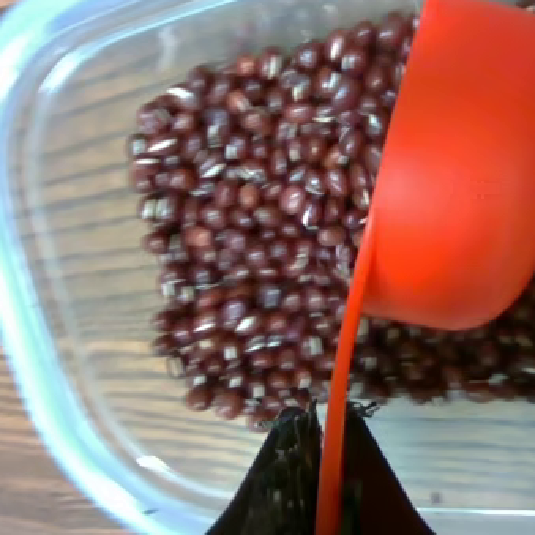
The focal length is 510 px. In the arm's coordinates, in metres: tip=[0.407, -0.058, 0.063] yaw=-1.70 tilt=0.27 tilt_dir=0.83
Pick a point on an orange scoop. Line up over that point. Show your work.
Orange scoop: pixel (483, 138)
Where the gripper would land: (365, 348)
Gap right in the image ≈ 0.023 m
Gap up in the image ≈ 0.053 m
Image right, in the arm's axes = (cos(yaw), sin(yaw)) = (cos(-1.70), sin(-1.70)) = (-0.129, -0.992)
Image up, in the arm's axes = (-sin(yaw), cos(yaw)) = (0.992, -0.129)
Move = gap right × image right + gap up × image up = 0.023 × (-0.129, -0.992) + 0.053 × (0.992, -0.129) = (0.050, -0.030) m
Goal = tip + move = (0.407, -0.058) + (0.050, -0.030) = (0.457, -0.088) m
Distance to move = √(0.050² + (-0.030)²) = 0.058 m
Lined up before moving (within 0.02 m)? 0.058 ≥ 0.02, so no
